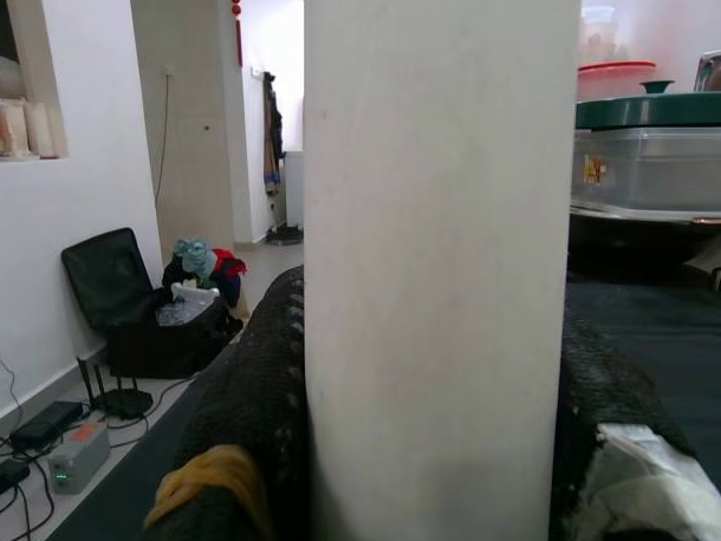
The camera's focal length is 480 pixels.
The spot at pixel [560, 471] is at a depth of 5.9cm.
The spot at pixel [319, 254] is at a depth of 6.0cm.
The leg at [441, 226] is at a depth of 5.4cm.
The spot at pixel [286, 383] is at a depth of 6.1cm.
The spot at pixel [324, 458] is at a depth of 6.1cm.
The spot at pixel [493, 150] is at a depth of 5.3cm.
